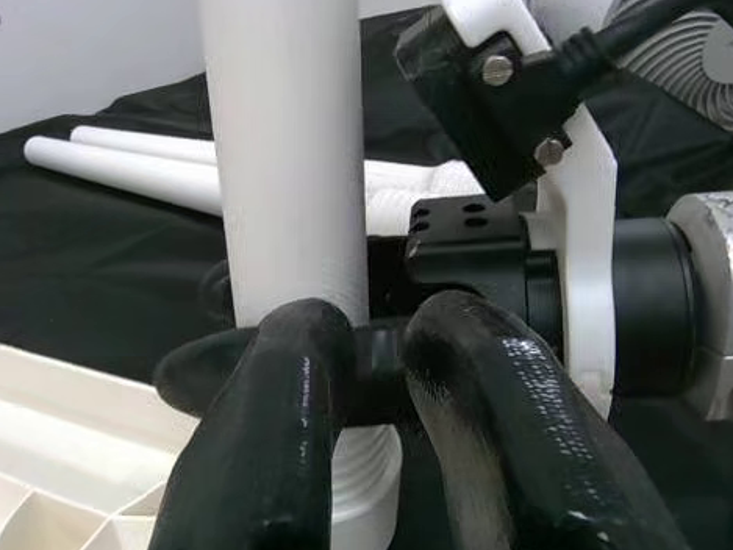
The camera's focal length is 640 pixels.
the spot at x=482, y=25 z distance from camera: 132 millimetres.
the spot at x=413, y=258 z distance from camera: 165 millimetres.
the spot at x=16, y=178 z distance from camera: 509 millimetres.
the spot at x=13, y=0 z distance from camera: 516 millimetres.
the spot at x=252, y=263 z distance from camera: 154 millimetres.
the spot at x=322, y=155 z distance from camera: 150 millimetres.
